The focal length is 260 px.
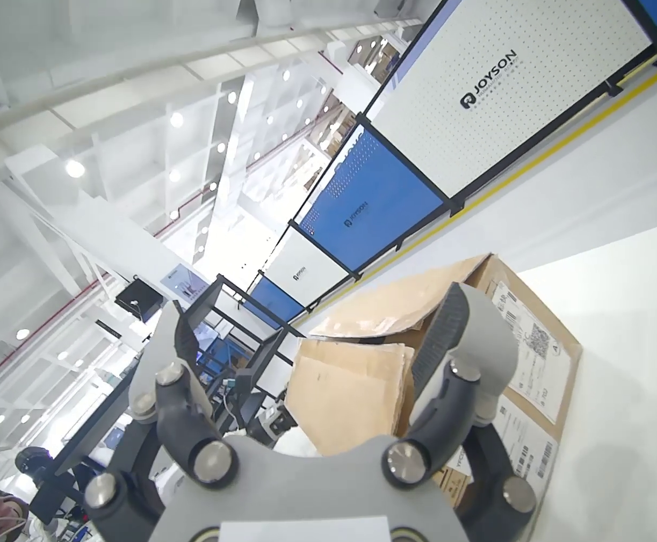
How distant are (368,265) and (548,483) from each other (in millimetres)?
3166

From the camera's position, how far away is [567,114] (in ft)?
5.428

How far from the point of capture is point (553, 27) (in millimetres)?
1380

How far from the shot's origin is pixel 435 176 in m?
2.325

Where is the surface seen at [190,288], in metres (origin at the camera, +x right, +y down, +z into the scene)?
(-2.012, 0.282, 3.675)

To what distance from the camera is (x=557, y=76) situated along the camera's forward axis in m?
1.535

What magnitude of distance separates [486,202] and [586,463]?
222.9 centimetres

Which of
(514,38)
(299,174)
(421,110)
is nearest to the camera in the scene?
(514,38)

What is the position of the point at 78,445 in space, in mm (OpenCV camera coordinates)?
(-667, 465, 623)

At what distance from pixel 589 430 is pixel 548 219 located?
4.934ft

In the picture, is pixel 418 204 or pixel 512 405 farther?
pixel 418 204

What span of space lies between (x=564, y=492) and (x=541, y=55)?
2289 millimetres

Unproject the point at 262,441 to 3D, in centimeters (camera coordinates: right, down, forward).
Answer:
(-11.6, 29.5, 43.7)

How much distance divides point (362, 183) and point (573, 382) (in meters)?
2.483

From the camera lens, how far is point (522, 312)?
0.250 m

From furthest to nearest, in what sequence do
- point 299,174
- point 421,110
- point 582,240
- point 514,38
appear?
point 299,174, point 421,110, point 514,38, point 582,240

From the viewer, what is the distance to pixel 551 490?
21.8 centimetres

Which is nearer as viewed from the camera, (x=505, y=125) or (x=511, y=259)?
(x=511, y=259)

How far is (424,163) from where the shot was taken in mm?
2271

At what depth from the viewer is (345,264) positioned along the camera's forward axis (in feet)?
11.147

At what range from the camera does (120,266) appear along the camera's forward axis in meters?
3.527

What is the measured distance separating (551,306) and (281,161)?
24.214ft

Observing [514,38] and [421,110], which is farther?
[421,110]
